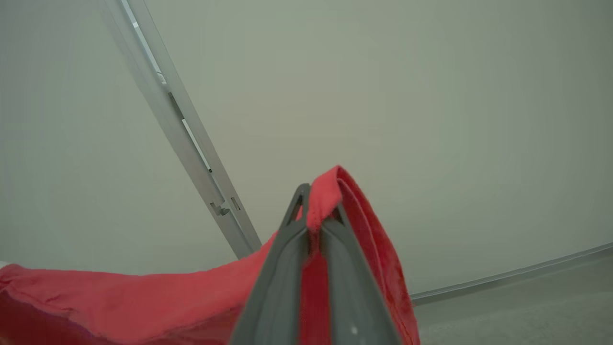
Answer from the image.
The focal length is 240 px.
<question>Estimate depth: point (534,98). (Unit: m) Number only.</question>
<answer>0.443</answer>
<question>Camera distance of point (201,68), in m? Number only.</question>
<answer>0.429</answer>
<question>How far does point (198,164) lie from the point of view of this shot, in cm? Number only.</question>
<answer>49.3</answer>
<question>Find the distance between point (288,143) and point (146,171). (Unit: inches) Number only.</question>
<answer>12.3</answer>
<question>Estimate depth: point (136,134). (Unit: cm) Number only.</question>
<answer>47.1</answer>
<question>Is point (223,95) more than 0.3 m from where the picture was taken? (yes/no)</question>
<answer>Yes.</answer>
